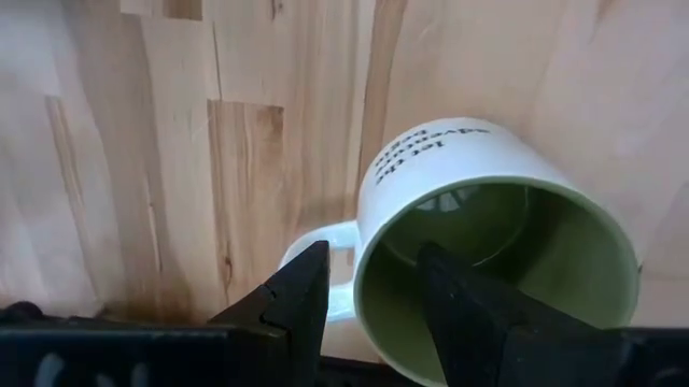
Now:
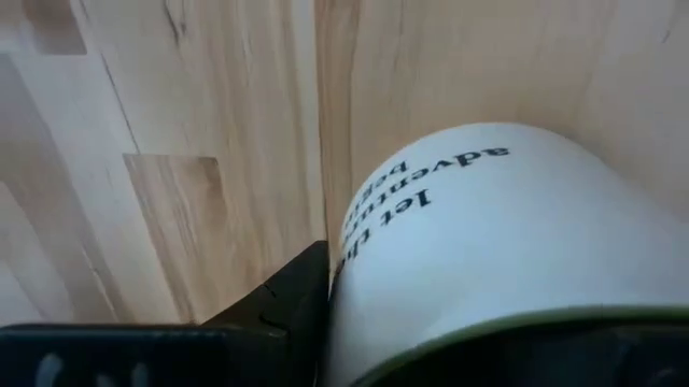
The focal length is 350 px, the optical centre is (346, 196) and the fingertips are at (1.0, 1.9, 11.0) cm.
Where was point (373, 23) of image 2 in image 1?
[412, 17]
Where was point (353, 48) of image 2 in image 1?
[397, 33]
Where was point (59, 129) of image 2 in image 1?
[160, 77]
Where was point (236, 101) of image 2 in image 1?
[308, 64]
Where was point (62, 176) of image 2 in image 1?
[149, 117]
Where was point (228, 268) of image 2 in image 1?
[272, 202]
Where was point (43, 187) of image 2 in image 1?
[129, 126]
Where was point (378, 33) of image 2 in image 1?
[415, 25]
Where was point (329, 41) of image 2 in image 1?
[382, 25]
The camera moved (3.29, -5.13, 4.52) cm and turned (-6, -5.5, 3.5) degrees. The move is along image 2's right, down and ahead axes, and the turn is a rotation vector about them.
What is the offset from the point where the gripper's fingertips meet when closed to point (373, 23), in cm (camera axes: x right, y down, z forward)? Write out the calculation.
Match in image 1: (412, 17)
Lens distortion: small
With the camera's turn undone = (412, 17) rotated by (6, 5.5, -3.5) degrees = (440, -42)
Disparity in x = 440 - 373 = 67 px
Pixels from centre = 440 - 346 = 94 px
Depth = (focal length × move right - pixels from centre × move ahead) / disparity = (350 × 3.29 - 94 × 4.52) / 67 = (1151.5 - 424.88) / 67 = 726.62 / 67 = 10.8 cm
Right of the camera = (x - centre x) × depth / focal length = (373 - 346) × 10.8 / 350 = 0.8 cm
Down from the camera = (y - centre y) × depth / focal length = (23 - 196) × 10.8 / 350 = -5.3 cm
From the fingertips = (right, down, depth) - fingertips = (0.8, -5.3, 10.8) - (1.0, 1.9, 11.0) = (-0.2, -7.2, -0.2) cm
Between the fingers? no
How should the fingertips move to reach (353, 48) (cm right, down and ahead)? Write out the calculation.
Match in image 1: (397, 33)
Lens distortion: small
With the camera's turn undone = (397, 33) rotated by (6, 5.5, -3.5) degrees = (424, -22)
Disparity in x = 424 - 353 = 71 px
Pixels from centre = 424 - 346 = 78 px
Depth = (focal length × move right - pixels from centre × move ahead) / disparity = (350 × 3.29 - 78 × 4.52) / 71 = (1151.5 - 352.56) / 71 = 798.94 / 71 = 11.3 cm
Right of the camera = (x - centre x) × depth / focal length = (353 - 346) × 11.3 / 350 = 0.2 cm
Down from the camera = (y - centre y) × depth / focal length = (48 - 196) × 11.3 / 350 = -4.8 cm
From the fingertips = (right, down, depth) - fingertips = (0.2, -4.8, 11.3) - (1.0, 1.9, 11.0) = (-0.8, -6.7, 0.3) cm
Between the fingers? no
